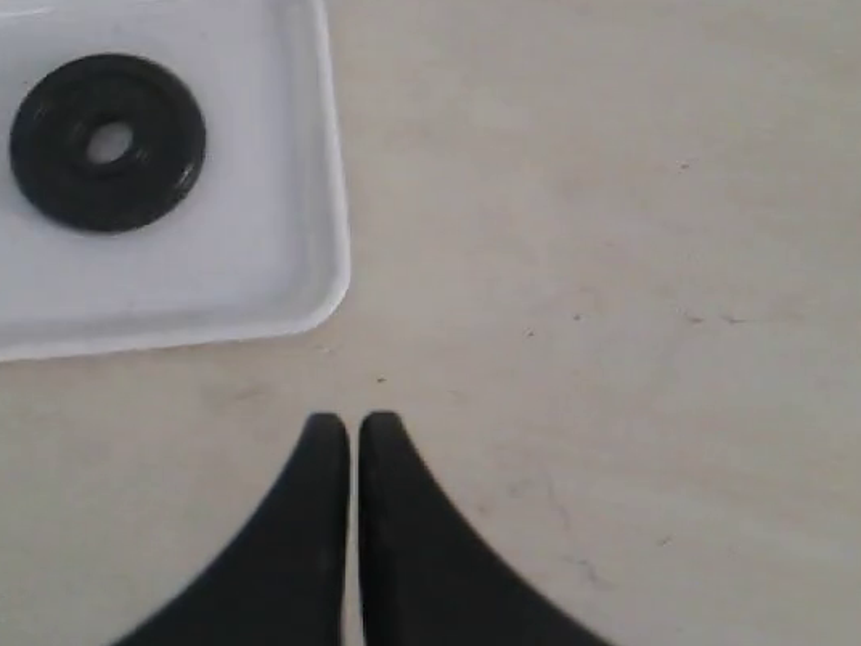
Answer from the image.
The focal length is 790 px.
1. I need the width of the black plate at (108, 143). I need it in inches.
3.6 inches.
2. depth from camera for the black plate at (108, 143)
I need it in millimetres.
384 millimetres.
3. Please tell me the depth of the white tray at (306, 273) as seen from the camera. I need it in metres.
0.361 metres.
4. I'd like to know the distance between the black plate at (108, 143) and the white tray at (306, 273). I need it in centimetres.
11.7 centimetres.
